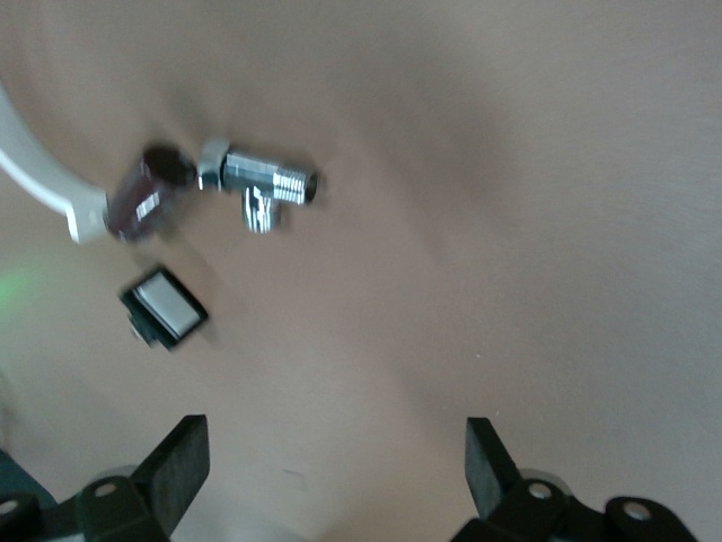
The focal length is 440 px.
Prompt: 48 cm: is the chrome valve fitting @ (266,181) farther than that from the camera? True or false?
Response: false

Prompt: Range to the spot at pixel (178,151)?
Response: 24.0 cm

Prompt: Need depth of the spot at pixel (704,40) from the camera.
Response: 14.6 cm

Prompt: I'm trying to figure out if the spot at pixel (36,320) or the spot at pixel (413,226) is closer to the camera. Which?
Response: the spot at pixel (413,226)

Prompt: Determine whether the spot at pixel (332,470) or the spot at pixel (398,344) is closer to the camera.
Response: the spot at pixel (398,344)

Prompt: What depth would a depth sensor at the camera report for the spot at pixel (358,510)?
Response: 36.1 cm

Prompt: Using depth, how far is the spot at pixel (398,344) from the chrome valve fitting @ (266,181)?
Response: 11.9 cm

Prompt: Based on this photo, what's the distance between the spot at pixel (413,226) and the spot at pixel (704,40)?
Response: 12.7 cm

